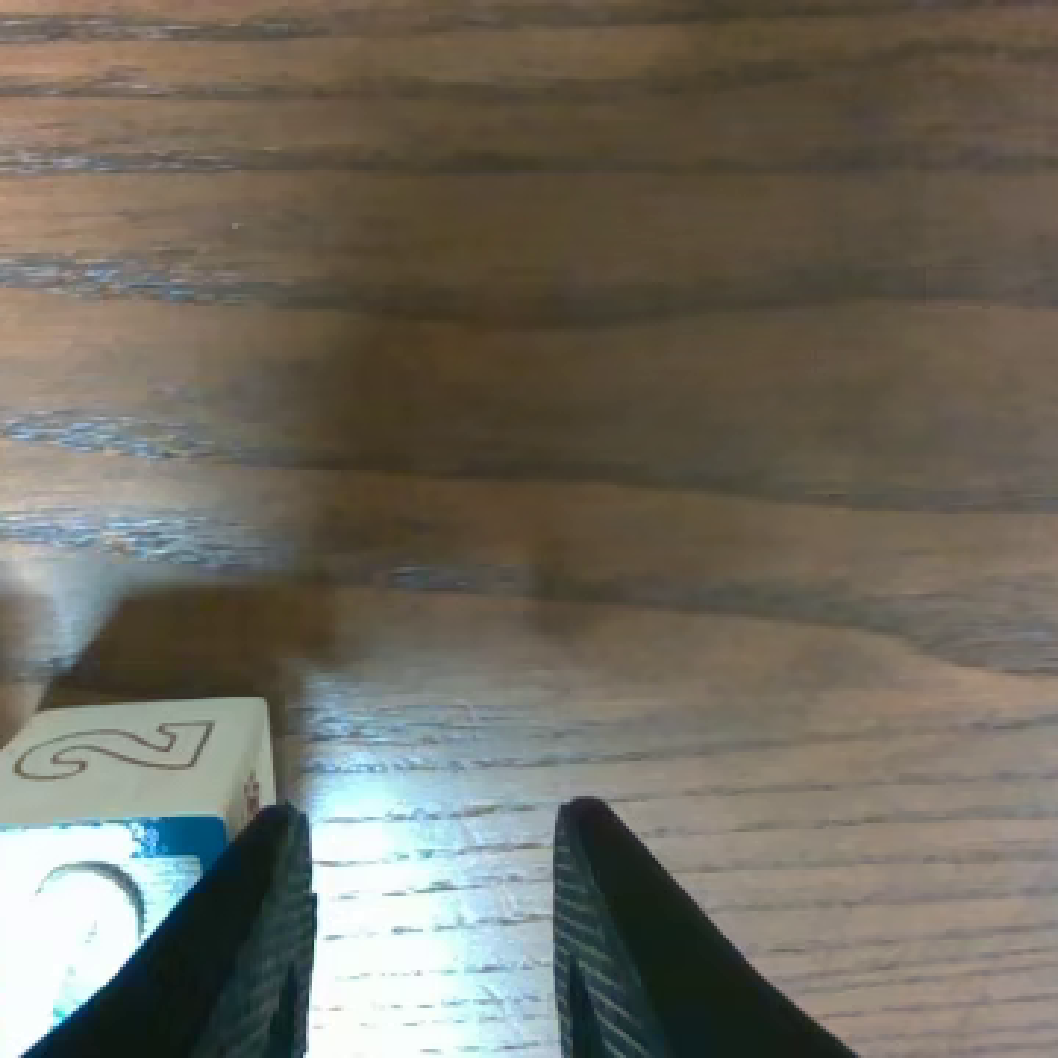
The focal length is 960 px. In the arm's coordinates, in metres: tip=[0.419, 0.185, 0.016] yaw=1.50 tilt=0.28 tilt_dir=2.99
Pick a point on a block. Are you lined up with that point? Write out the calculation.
Block: at (113, 803)
Where the gripper would land: (415, 770)
Gap right in the image: about -0.030 m
Gap up in the image: about 0.007 m (as if seen from straight overhead; perspective puts the point's pixel below the landing spot)
Image right, in the arm's axes = (cos(yaw), sin(yaw)) = (cos(1.50), sin(1.50)) = (0.071, 0.997)
Image up, in the arm's axes = (-sin(yaw), cos(yaw)) = (-0.997, 0.071)
Move = gap right * image right + gap up * image up = -0.030 * (0.071, 0.997) + 0.007 * (-0.997, 0.071) = (-0.009, -0.029) m
Goal = tip + move = (0.419, 0.185) + (-0.009, -0.029) = (0.410, 0.156) m
Length of the move = sqrt((-0.009)^2 + (-0.029)^2) = 0.030 m
Lined up (within 0.02 m)? 0.030 >= 0.02, so no
